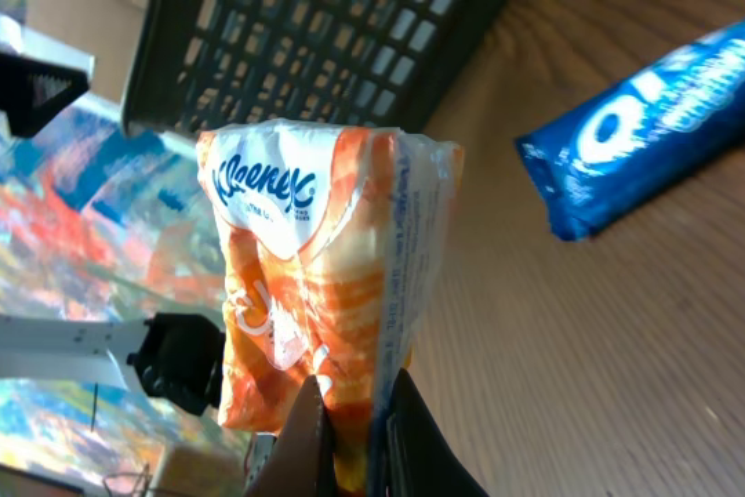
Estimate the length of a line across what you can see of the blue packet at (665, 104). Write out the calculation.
Physical size ~ 4.0 cm
Endpoints: (646, 69), (700, 165)
Apparent size = sqrt((700 - 646)**2 + (165 - 69)**2) = 110 px
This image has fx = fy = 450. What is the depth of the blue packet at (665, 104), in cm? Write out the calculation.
Depth = focal length * physical size / apparent size = 450 * 4.0 / 110 = 16.4 cm
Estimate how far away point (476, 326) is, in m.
0.261
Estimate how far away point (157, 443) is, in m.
1.509
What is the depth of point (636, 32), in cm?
23.0
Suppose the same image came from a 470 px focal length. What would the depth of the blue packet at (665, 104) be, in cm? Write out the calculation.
Depth = focal length * physical size / apparent size = 470 * 4.0 / 110 = 17.1 cm
